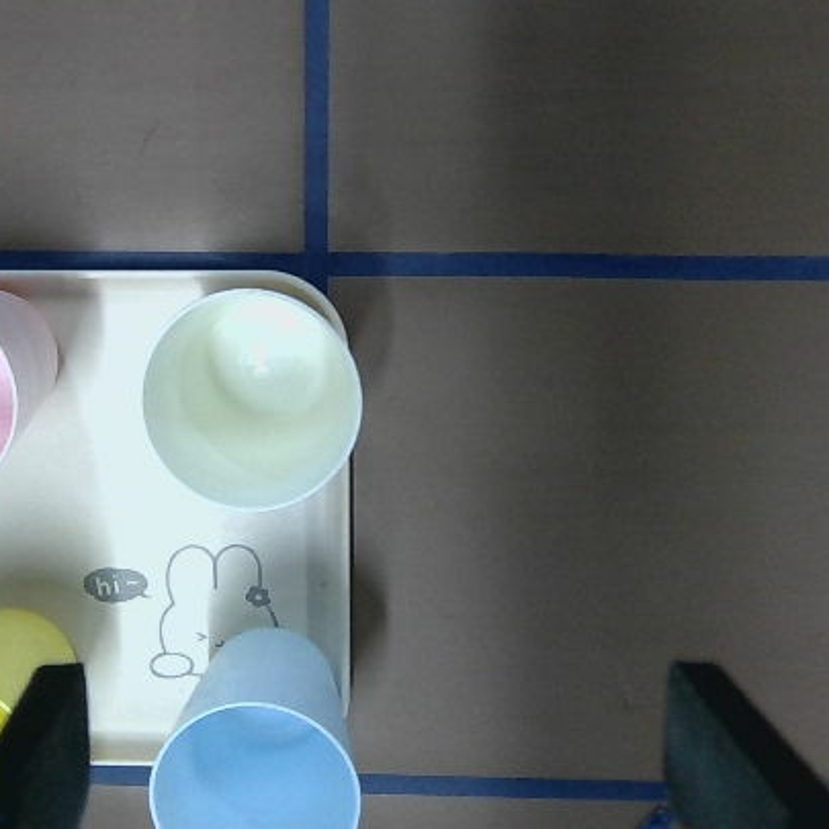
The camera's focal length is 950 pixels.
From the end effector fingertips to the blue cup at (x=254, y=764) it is 0.285 meters.
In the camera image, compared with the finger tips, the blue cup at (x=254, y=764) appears lower.
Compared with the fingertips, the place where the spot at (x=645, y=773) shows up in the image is lower.
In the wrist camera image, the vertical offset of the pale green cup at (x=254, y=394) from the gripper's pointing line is 0.007 meters up.
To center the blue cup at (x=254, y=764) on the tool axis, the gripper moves 0.039 meters left and 0.154 meters down.
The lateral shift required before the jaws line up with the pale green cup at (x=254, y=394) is 0.039 meters left.
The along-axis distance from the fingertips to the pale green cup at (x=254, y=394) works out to 0.249 meters.
